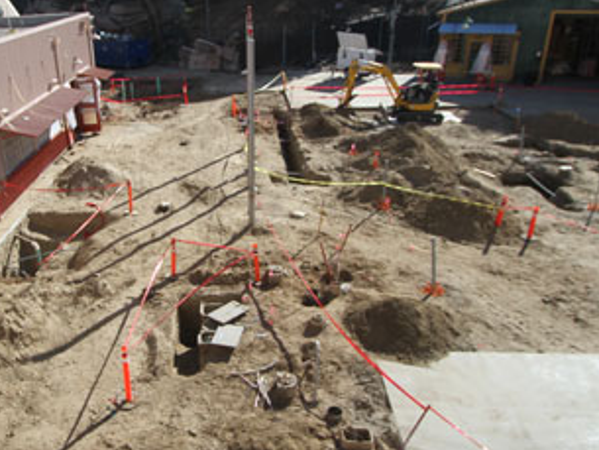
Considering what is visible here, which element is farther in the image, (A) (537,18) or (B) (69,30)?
(A) (537,18)

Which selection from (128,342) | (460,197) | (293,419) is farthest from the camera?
(460,197)

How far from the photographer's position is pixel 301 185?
16952 millimetres

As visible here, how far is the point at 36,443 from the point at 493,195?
1264 centimetres

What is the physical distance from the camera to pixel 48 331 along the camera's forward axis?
31.4ft

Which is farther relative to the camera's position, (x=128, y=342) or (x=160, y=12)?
(x=160, y=12)

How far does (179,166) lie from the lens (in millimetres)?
17729

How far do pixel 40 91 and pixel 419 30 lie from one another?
80.0 feet

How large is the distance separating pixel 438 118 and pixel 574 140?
4463mm

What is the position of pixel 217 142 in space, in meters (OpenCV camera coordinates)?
(-3.02, -2.98, 19.94)

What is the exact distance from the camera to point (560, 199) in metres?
17.0

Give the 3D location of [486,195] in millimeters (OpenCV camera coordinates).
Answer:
(4638, -783, 15785)

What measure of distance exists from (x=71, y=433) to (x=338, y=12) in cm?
3838

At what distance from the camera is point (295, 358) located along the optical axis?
30.6 ft

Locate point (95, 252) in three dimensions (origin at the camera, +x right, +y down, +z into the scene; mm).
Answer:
(-4742, 652, 12342)

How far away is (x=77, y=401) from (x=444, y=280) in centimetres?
750

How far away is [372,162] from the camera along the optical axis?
59.5 ft

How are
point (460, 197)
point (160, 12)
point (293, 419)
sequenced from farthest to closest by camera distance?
point (160, 12) > point (460, 197) > point (293, 419)

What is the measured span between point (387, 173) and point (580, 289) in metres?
6.07

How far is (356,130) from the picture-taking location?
865 inches

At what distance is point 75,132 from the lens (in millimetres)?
22379

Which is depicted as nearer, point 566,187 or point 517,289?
point 517,289

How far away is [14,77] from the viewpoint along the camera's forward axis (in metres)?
16.1
